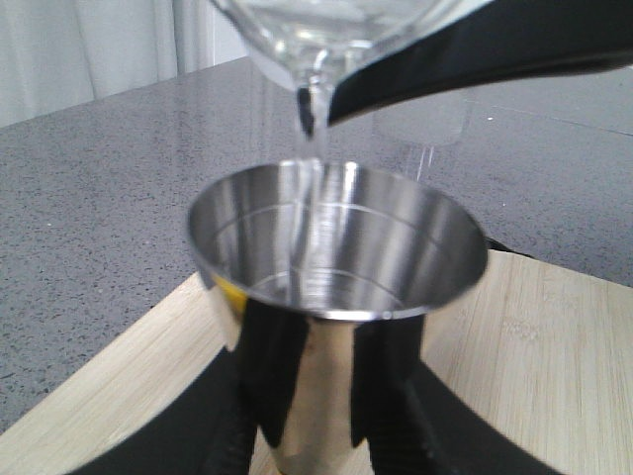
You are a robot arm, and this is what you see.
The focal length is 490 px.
Which has the larger distance to the camera, the spot at pixel (355,28) or the spot at pixel (74,79)?
[a] the spot at pixel (355,28)
[b] the spot at pixel (74,79)
Answer: [b] the spot at pixel (74,79)
Looking at this photo, what's the depth of the spot at pixel (477,124)?
[a] 125.8 centimetres
[b] 67.1 centimetres
Answer: [b] 67.1 centimetres
Estimate the distance that separates the spot at pixel (74,79) and the spot at pixel (616,37).
[a] 22.8 centimetres
[b] 37.0 centimetres
[c] 60.3 centimetres
[d] 98.2 centimetres
Answer: [c] 60.3 centimetres
